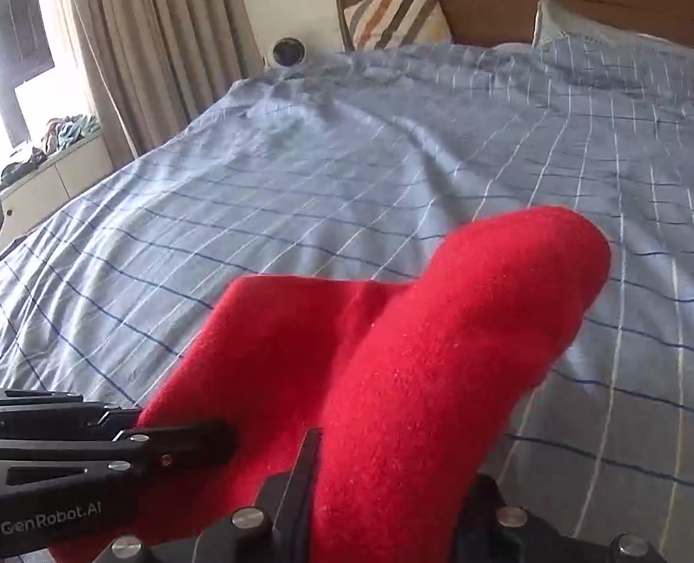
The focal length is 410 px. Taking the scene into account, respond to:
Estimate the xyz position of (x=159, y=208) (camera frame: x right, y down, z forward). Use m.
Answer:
(-0.265, -0.109, 0.530)

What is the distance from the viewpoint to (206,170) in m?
0.645

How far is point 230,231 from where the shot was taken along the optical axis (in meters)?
0.437

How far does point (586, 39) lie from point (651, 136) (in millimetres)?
663

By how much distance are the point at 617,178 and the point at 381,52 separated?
3.097 ft

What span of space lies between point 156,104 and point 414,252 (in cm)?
190.7

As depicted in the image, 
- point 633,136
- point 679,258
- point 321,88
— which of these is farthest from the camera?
point 321,88

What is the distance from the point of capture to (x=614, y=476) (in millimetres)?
158

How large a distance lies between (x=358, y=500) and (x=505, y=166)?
48.4 cm

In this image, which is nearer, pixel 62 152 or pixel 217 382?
pixel 217 382

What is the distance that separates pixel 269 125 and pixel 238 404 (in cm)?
78.0

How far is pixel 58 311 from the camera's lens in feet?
1.274

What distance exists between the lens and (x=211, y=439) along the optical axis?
142 millimetres

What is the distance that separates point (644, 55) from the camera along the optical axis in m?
0.842

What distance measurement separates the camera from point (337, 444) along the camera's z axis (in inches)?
3.56

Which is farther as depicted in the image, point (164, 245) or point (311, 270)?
point (164, 245)

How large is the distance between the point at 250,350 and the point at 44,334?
352 millimetres

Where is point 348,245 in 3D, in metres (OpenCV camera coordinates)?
(0.001, -0.033, 0.372)

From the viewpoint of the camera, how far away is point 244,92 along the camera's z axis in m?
1.045

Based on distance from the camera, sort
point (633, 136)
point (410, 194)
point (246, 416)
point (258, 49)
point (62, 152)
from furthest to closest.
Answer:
point (258, 49) → point (62, 152) → point (633, 136) → point (410, 194) → point (246, 416)

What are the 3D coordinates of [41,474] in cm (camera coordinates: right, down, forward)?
(-9.2, 5.2, 8.5)

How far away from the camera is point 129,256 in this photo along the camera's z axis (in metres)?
0.442
